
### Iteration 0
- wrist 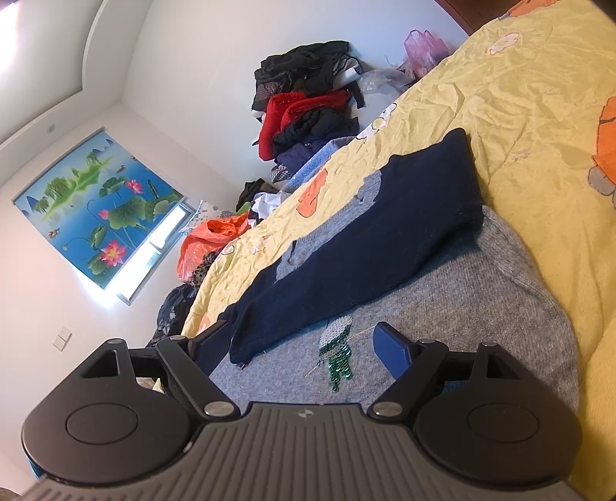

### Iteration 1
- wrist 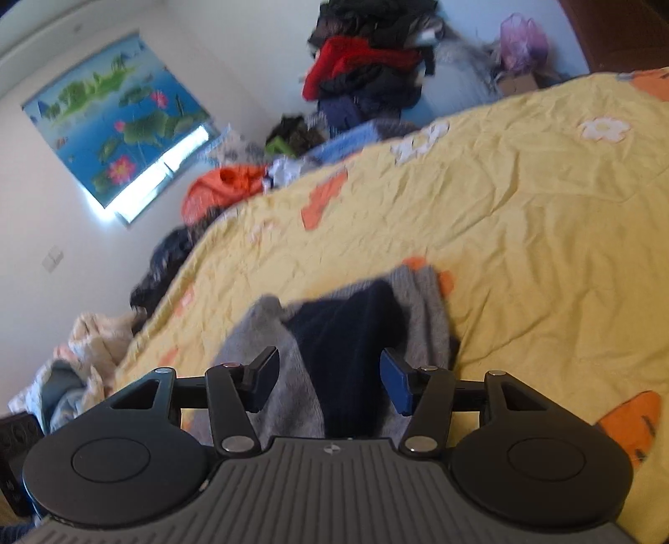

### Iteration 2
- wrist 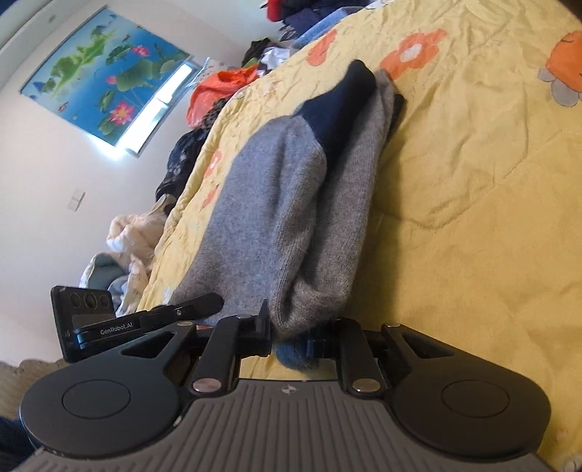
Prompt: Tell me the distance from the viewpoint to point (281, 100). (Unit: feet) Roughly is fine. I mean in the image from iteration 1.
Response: 8

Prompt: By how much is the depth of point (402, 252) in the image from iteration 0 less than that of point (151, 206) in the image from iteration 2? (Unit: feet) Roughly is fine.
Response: 6

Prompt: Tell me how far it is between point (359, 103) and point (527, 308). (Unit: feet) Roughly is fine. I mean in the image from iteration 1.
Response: 5

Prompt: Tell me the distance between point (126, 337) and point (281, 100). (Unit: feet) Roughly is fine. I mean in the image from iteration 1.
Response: 8

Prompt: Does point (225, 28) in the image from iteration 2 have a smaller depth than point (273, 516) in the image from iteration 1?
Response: No.

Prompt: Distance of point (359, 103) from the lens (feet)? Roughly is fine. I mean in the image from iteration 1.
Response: 4

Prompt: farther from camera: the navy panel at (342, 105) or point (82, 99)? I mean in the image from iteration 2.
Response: point (82, 99)

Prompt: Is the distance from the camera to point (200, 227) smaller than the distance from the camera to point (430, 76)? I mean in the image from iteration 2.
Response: No.

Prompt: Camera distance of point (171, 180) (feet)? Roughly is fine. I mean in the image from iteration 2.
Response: 3

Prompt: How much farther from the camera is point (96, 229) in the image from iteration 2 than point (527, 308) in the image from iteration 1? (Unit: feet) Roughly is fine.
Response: 5

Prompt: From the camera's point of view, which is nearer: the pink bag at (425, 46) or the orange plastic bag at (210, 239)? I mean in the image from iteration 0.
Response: orange plastic bag

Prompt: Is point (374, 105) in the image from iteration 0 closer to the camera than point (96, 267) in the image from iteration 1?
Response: Yes.

